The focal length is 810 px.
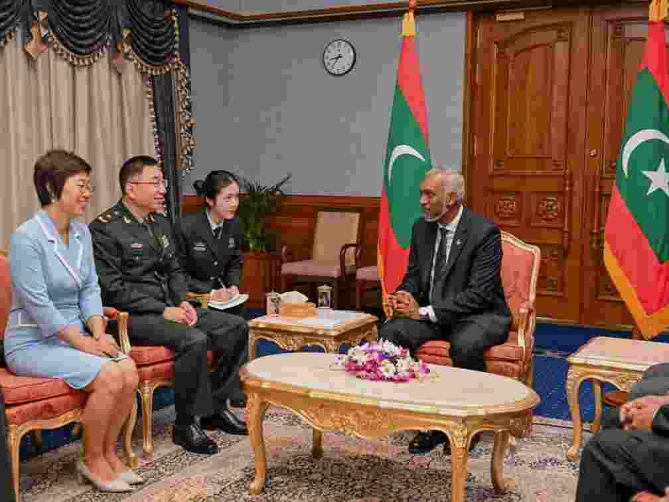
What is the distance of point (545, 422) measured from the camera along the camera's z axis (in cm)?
418

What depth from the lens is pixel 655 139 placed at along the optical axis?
4.96 m

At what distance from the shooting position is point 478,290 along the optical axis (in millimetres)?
4045

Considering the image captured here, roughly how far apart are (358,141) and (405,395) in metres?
4.98

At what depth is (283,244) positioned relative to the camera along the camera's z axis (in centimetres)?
793

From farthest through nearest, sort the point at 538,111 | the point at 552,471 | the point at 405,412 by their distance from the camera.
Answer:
the point at 538,111
the point at 552,471
the point at 405,412

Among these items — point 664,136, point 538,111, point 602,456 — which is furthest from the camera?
point 538,111

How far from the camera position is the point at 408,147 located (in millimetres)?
5803

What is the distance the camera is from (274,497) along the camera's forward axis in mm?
3214

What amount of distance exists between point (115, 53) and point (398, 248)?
2764 millimetres

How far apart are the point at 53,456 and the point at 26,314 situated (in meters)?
0.77

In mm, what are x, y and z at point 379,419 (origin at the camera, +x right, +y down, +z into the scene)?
(160, 603, 2910)

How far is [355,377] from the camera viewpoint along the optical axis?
3.19 meters

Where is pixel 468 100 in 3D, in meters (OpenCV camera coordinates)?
(1.17, -1.31, 7.10)

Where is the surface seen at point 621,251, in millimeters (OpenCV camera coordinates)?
(1737, 2, 4925)

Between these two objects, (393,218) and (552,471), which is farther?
(393,218)

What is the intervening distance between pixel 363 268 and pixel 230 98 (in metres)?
2.52

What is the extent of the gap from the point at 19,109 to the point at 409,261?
3200 mm

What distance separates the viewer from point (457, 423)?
9.11 feet

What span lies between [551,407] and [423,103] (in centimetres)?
243

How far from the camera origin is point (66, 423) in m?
3.19

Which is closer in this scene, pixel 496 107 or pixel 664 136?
pixel 664 136

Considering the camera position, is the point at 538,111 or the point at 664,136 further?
the point at 538,111
